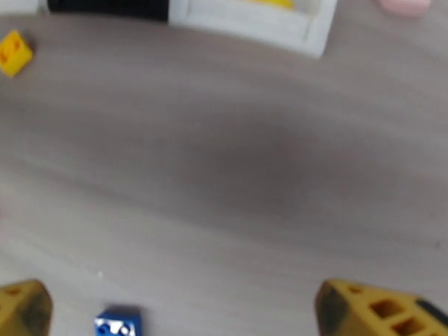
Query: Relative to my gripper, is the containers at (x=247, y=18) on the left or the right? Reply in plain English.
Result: Should be right.
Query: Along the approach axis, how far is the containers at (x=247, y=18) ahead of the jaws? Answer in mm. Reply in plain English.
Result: The containers at (x=247, y=18) are 166 millimeters ahead.
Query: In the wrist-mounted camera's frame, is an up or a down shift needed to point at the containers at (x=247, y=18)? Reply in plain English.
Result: Shift up.
